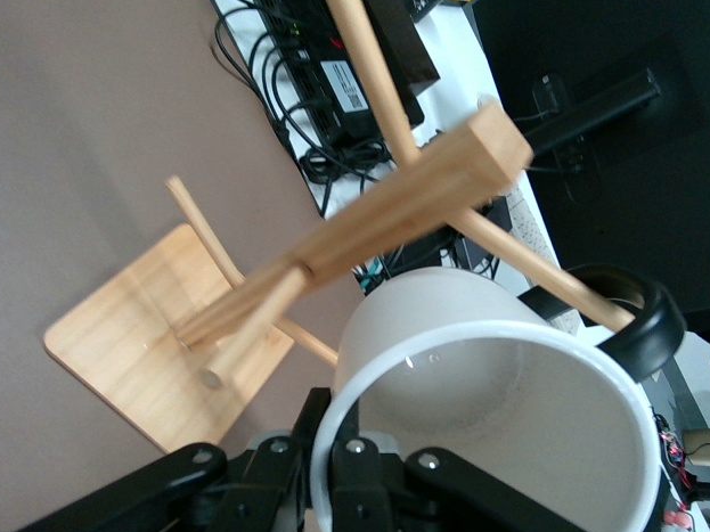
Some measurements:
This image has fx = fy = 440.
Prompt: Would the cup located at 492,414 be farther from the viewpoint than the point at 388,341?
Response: yep

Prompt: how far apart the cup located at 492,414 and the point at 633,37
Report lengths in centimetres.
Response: 57.2 centimetres

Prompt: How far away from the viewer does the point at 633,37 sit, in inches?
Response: 21.4 inches

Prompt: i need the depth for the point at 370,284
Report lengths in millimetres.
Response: 580 millimetres

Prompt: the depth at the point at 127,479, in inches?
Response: 4.2 inches

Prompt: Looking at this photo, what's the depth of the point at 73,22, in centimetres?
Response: 42.4 centimetres

